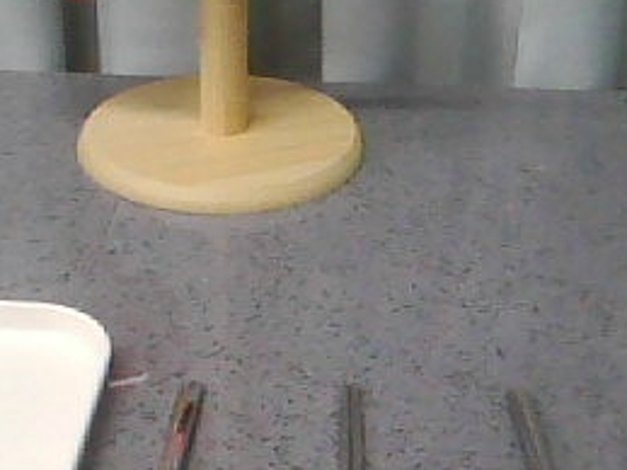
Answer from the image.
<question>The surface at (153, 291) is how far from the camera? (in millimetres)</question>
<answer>About 510 mm</answer>
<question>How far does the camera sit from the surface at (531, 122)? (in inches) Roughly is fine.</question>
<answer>About 26 in</answer>
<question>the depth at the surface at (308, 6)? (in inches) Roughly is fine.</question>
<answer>About 29 in</answer>
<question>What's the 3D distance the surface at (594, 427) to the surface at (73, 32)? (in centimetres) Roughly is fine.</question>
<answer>About 43 cm</answer>
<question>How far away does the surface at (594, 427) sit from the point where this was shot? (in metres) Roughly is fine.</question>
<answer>About 0.44 m</answer>
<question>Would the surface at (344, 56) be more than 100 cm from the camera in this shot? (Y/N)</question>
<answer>N</answer>
